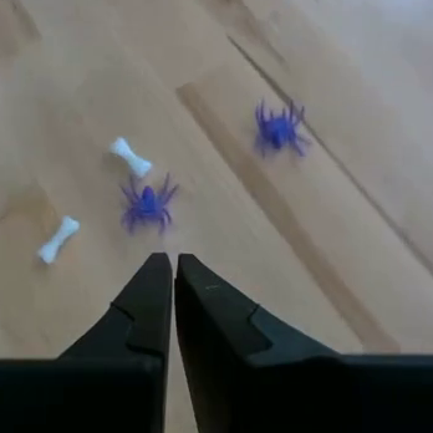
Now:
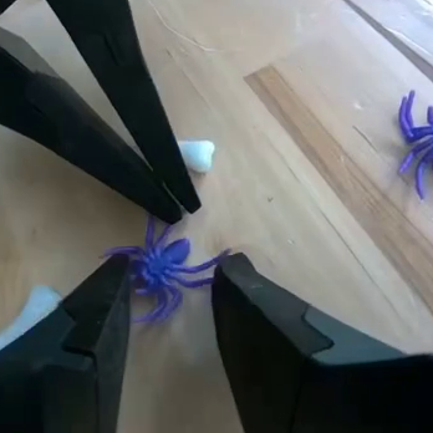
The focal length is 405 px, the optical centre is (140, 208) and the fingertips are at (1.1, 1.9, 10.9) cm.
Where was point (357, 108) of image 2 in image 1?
[238, 109]
